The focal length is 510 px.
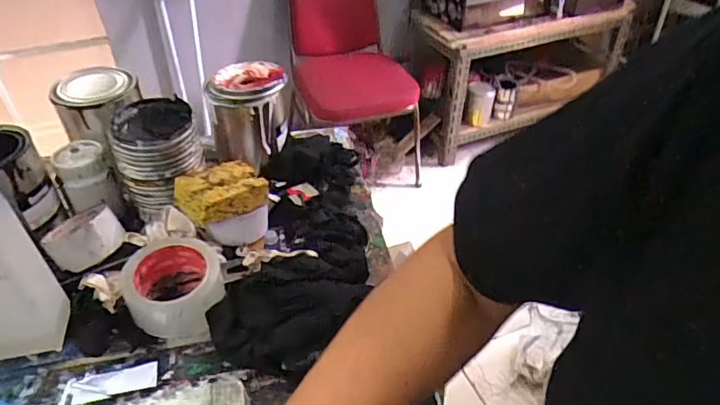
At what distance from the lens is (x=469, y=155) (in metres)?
2.27

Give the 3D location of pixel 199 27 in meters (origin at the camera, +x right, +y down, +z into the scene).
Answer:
(-0.626, -0.682, 1.987)

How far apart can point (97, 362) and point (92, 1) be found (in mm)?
1634

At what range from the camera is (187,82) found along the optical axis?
2.12 m

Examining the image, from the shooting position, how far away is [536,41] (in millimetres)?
2105

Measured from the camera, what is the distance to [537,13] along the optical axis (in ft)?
6.96

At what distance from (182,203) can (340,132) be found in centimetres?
35.0

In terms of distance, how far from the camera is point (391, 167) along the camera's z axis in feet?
7.48

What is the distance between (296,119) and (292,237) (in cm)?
150.4

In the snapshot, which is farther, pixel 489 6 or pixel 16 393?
pixel 489 6

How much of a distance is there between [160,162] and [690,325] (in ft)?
1.88

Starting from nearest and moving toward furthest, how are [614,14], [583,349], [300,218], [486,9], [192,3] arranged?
1. [583,349]
2. [300,218]
3. [192,3]
4. [486,9]
5. [614,14]

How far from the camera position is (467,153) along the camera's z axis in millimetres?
2264

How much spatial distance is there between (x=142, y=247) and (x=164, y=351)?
0.12 m

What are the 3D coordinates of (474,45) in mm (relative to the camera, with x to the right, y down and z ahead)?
(445, -610, 1989)

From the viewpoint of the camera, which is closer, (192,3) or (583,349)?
(583,349)

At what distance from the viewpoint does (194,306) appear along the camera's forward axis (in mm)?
541

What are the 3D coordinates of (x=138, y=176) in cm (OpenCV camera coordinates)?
(-28.0, -3.2, 64.4)

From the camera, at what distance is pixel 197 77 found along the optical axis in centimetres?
210.5

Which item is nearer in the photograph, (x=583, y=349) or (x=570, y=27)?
(x=583, y=349)

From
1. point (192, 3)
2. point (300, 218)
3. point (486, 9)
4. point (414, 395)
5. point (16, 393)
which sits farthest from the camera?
point (486, 9)

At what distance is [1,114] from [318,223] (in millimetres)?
2023

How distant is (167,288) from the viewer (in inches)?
23.49
